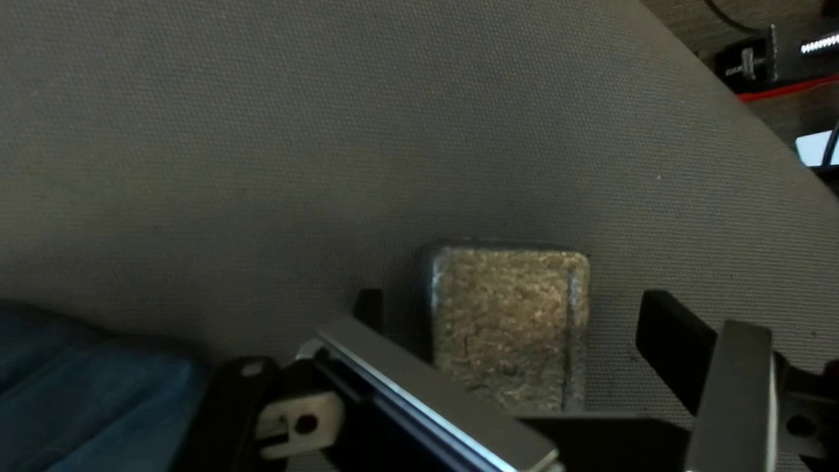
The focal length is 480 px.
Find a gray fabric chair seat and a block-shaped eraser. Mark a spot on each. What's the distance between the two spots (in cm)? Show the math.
Gray fabric chair seat: at (314, 132), depth ≈ 15.4 cm
Block-shaped eraser: at (511, 308), depth ≈ 14.5 cm
Gap in the image plane ≈ 8.3 cm
Depth gap = 15.4 - 14.5 = 0.9 cm
Straight-line distance = √(gap in the image plane² + depth gap²) = √(8.3² + 0.9²) = 8.3 cm
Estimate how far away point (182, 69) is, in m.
0.147
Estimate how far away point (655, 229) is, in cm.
17.5
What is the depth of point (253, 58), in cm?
15.0
